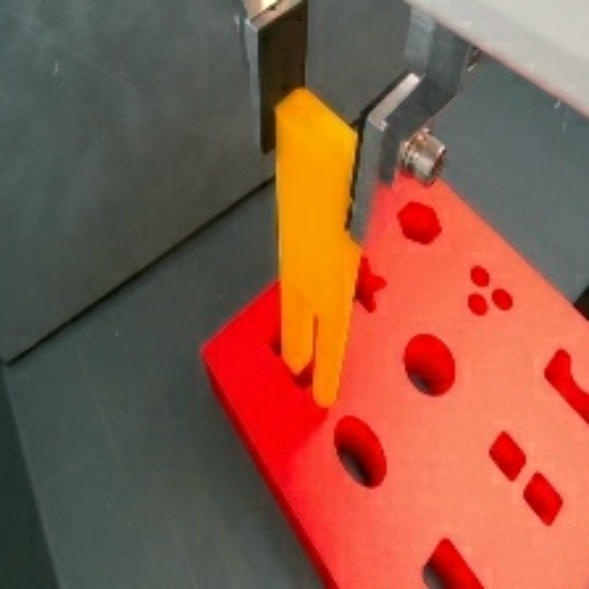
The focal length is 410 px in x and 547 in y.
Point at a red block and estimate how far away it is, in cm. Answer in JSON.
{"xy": [479, 432], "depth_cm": 26.4}
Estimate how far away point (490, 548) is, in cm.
23.4
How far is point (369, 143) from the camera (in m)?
0.111
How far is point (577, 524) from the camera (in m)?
0.241
